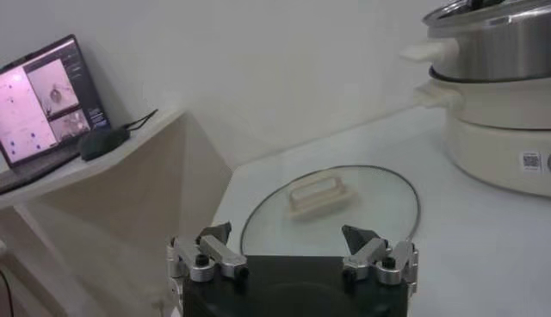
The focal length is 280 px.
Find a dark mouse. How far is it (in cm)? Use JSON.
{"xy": [102, 139], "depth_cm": 48.6}
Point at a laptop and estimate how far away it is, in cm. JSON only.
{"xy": [52, 111], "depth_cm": 71.3}
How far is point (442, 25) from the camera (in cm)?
32.4
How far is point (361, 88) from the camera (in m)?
0.681
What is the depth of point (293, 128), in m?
0.735
